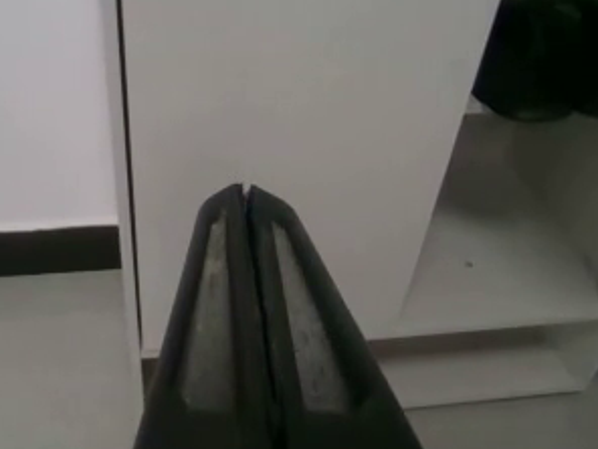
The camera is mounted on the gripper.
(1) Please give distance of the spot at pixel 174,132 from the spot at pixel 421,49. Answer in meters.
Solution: 0.150
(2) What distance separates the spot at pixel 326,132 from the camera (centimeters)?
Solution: 41.6
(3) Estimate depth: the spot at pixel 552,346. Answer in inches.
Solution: 28.9
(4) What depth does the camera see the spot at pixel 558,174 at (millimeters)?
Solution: 711
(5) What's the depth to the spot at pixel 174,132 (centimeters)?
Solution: 38.4
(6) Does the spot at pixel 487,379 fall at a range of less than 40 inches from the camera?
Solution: Yes
